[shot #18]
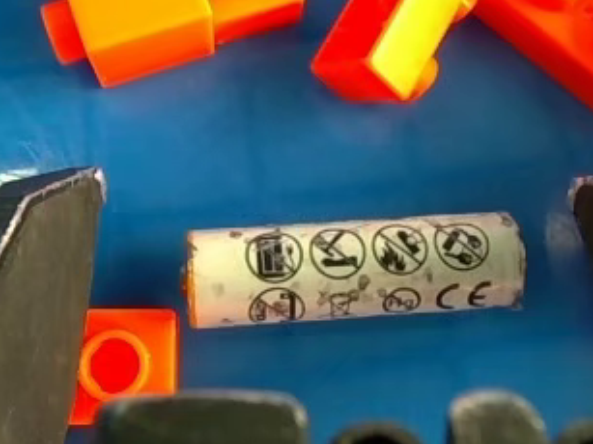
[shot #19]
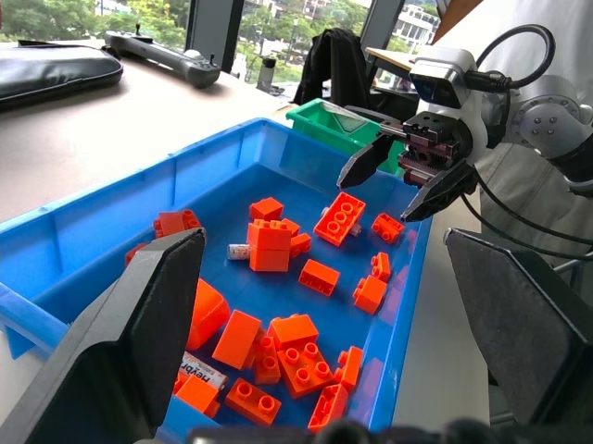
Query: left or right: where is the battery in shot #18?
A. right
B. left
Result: A. right
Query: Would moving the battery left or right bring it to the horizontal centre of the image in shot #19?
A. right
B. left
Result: A. right
